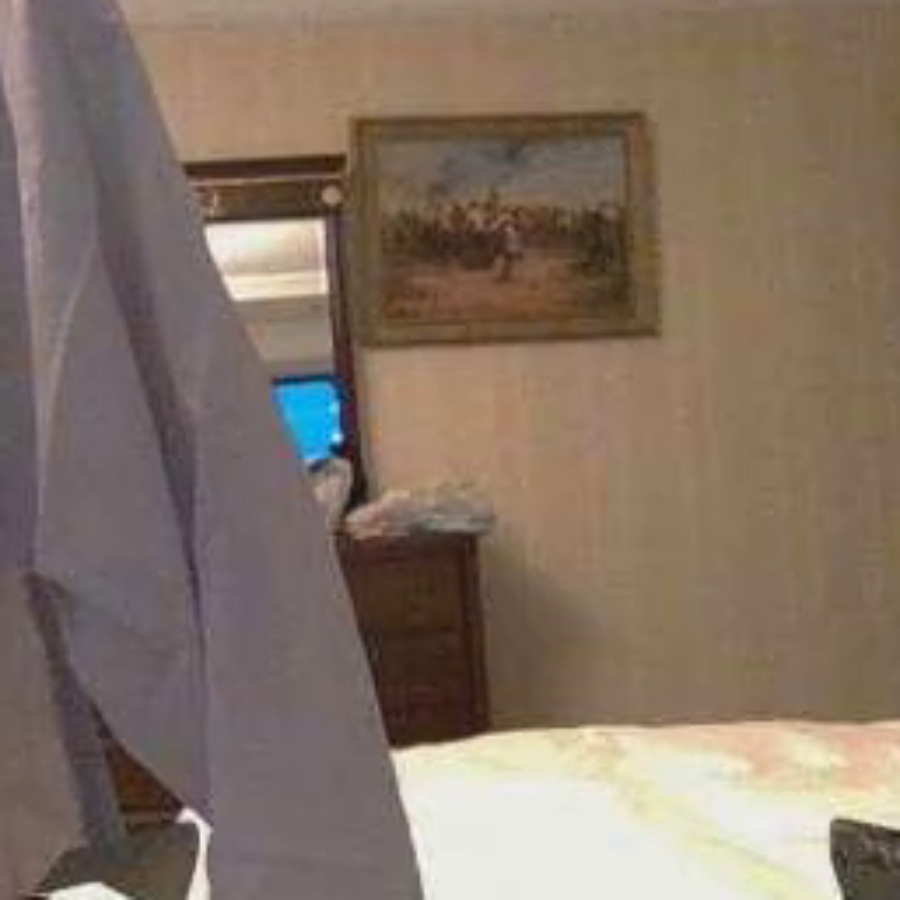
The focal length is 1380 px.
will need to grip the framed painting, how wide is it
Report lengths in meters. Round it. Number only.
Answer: 0.8
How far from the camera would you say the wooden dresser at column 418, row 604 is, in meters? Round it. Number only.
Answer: 3.3
